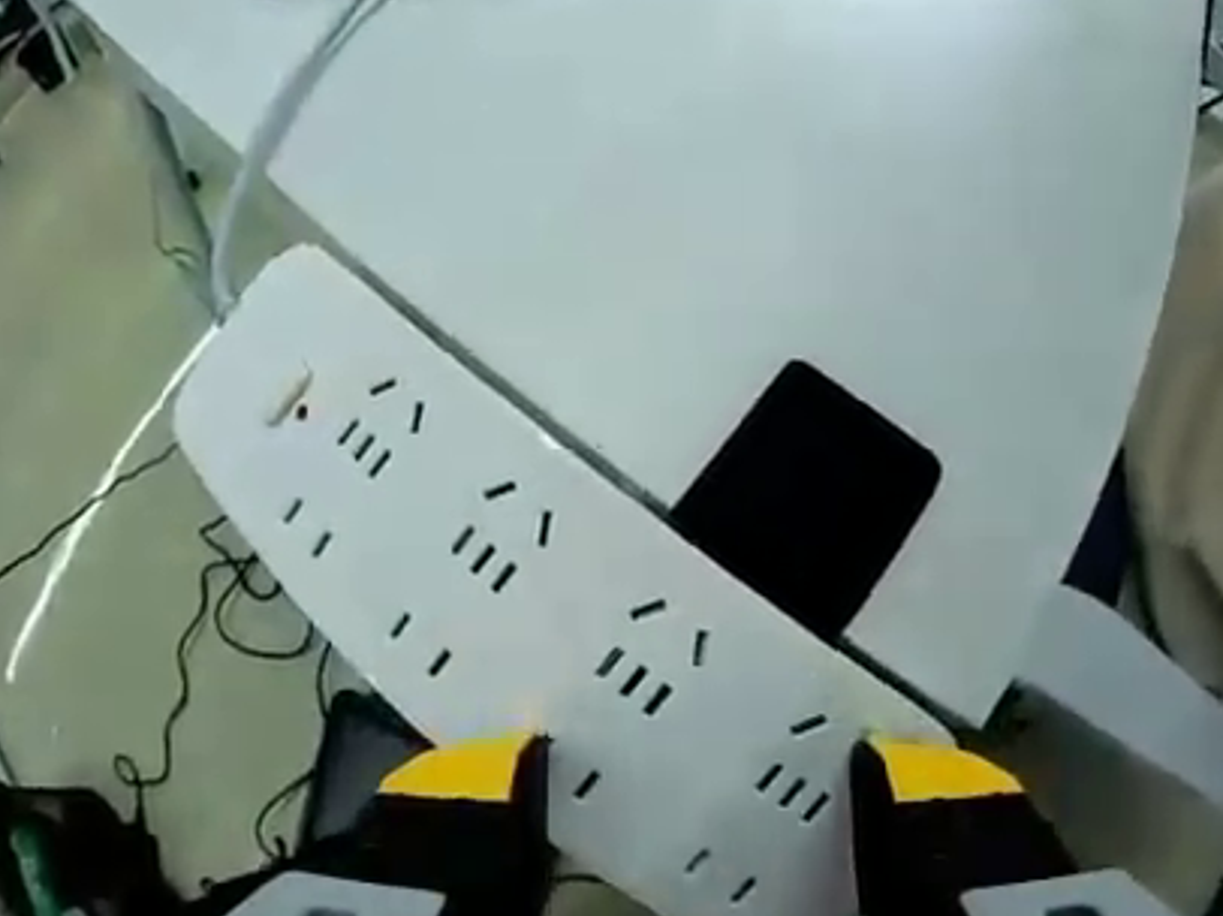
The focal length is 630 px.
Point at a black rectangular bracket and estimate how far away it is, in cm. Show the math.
Position in the image: (808, 492)
Endpoints: (728, 437), (894, 557)
Size in the image = sqrt((894 - 728)^2 + (557 - 437)^2) = 205 px
Actual size ≈ 5.1 cm
Distance from the camera = focal length * actual size / size in the image = 630 * 5.1 / 205 = 15.7 cm
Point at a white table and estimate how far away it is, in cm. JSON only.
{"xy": [826, 88], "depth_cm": 20.2}
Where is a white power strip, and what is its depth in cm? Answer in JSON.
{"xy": [471, 546], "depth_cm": 13.3}
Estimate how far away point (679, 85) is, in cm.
19.8
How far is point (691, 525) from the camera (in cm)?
14.9
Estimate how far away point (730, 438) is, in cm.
15.7
